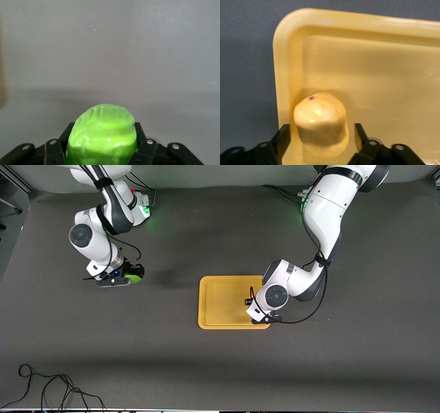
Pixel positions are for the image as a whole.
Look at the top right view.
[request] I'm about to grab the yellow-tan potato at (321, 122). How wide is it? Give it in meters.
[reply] 0.059 meters.
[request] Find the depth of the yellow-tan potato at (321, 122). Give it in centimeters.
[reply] 14.4 centimeters.
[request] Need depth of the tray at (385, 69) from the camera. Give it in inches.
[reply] 6.8 inches.
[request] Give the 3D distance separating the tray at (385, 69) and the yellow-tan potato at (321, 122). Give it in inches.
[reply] 4.1 inches.
